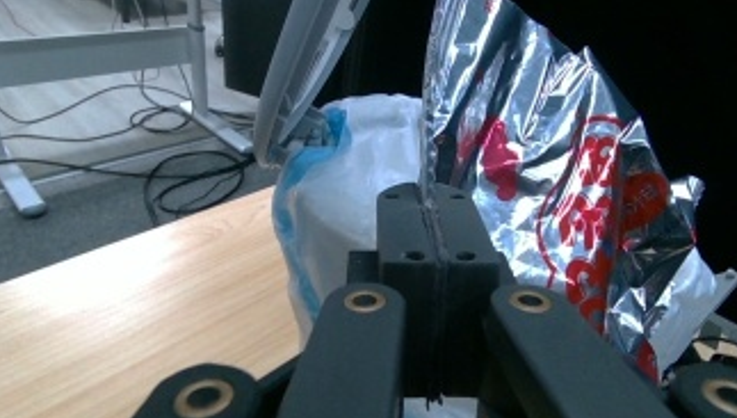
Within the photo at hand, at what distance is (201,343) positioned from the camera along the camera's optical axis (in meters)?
0.450

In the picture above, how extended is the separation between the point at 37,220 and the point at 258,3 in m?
1.163

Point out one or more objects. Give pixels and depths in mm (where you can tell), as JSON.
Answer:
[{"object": "foil bag", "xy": [576, 174]}, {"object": "liner", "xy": [345, 188], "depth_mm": 245}]

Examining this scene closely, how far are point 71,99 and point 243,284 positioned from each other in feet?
6.945

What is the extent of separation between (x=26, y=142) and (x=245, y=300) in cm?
181.3

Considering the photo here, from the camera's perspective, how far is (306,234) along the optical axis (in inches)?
8.55

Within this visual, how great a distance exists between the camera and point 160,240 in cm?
56.1

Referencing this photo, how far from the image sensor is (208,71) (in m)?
2.639

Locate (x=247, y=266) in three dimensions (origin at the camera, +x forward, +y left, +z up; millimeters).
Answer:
(546, 132, -63)

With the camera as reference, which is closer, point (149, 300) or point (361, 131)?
point (361, 131)

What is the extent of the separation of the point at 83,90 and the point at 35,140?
494 mm

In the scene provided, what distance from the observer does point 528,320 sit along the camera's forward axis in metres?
0.071

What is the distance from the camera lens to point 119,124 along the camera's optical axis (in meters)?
2.089

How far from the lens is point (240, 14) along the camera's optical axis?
2.148 m

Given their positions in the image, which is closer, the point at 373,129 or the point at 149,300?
the point at 373,129

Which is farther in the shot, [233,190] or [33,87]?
[33,87]

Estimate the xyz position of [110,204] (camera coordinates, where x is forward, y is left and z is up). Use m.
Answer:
(1.643, 0.837, 0.014)

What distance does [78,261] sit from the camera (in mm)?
518
